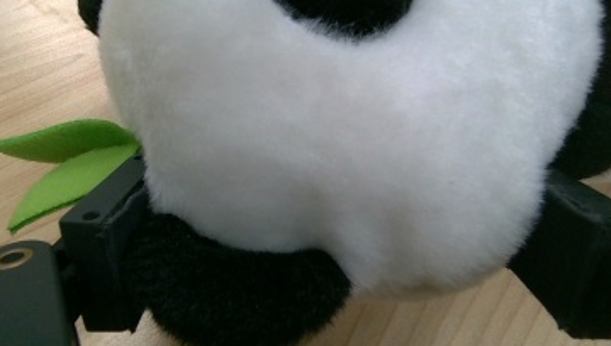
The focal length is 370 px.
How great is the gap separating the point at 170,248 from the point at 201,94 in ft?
0.092

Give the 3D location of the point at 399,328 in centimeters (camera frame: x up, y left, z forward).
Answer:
(-5.2, -3.1, 12.6)

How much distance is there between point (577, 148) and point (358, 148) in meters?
0.045

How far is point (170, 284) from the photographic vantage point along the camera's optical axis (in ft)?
0.201

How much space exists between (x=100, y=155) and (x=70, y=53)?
3.94 inches

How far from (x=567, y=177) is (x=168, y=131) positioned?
0.240 ft

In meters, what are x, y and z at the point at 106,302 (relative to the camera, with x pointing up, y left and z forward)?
(-0.023, 0.035, 0.064)

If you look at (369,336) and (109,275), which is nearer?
(109,275)

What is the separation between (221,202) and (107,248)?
0.021 meters

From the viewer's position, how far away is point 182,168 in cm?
6.1

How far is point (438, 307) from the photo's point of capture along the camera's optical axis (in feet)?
0.435

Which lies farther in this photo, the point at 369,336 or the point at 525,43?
the point at 369,336

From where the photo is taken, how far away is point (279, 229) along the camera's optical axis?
0.201ft

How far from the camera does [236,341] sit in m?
0.061

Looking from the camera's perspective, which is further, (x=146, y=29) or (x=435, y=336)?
(x=435, y=336)

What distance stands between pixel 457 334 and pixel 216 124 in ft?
0.382

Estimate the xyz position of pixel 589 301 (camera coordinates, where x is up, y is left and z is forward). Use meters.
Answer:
(-0.020, -0.044, 0.060)

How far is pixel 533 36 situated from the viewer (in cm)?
5.5

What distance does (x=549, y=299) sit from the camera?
66mm

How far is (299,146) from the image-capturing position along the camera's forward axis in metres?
0.054

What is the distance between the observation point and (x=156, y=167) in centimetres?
6.6
